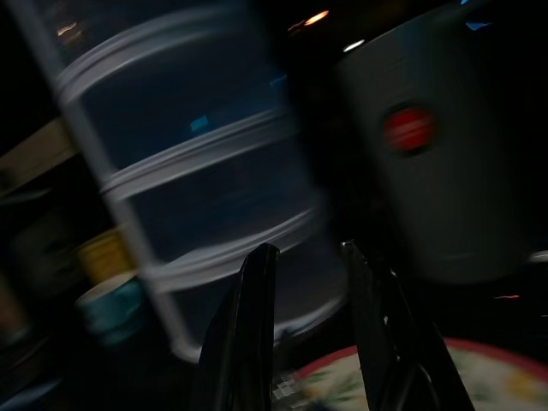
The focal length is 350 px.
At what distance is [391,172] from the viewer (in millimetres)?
352

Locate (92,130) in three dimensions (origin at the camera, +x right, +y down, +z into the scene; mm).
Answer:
(-177, -72, 331)

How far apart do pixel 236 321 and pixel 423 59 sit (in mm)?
283

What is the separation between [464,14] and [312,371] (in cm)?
29.7

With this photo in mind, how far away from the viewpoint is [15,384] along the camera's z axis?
1.669 ft

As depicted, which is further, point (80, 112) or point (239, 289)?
point (80, 112)

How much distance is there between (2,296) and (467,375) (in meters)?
0.657

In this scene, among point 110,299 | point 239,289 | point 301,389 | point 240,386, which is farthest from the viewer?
point 110,299

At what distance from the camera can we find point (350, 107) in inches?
14.28

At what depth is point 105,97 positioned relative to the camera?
0.321m

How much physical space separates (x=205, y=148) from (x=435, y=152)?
0.200 m

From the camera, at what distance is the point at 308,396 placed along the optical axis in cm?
23.9

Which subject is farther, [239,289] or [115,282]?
[115,282]

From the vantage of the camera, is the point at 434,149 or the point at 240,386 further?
the point at 434,149

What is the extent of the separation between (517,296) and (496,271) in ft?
0.094

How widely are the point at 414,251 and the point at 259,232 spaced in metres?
0.174

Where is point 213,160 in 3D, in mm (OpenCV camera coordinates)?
(-57, -40, 311)

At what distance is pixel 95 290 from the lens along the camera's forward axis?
1.797ft

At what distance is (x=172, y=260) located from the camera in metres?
0.349

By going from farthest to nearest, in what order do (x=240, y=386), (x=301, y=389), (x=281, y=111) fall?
(x=281, y=111) → (x=301, y=389) → (x=240, y=386)

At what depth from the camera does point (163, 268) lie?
0.346 metres

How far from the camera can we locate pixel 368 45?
1.005 ft

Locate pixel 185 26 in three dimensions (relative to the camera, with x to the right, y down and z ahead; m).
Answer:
(-0.082, -0.159, 0.308)
